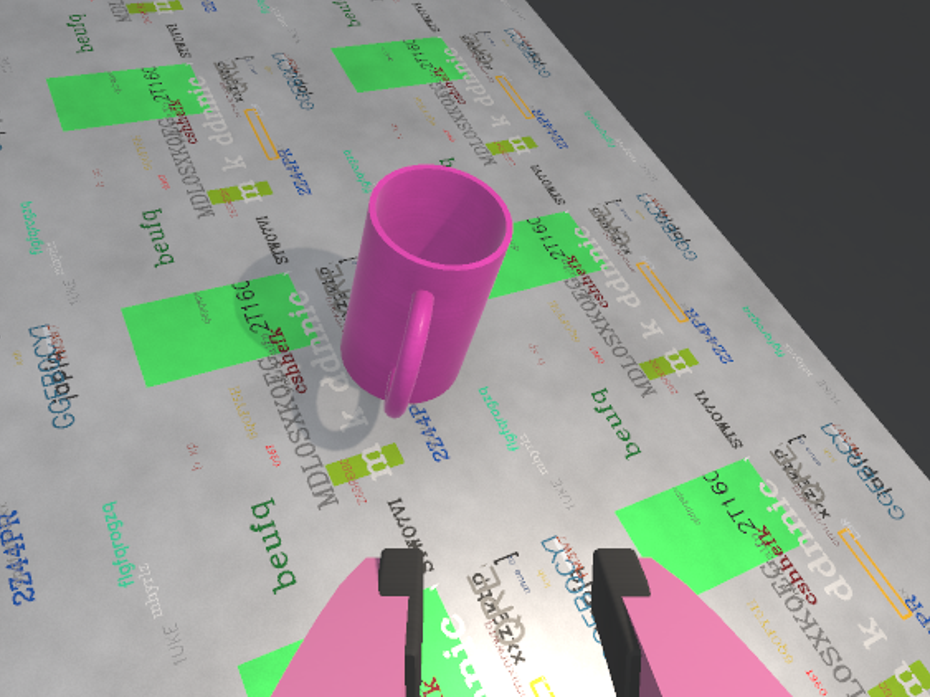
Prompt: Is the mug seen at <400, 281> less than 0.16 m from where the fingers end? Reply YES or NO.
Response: NO.

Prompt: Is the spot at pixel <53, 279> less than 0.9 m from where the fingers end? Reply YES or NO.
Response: YES.

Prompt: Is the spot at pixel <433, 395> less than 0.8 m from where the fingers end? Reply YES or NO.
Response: YES.

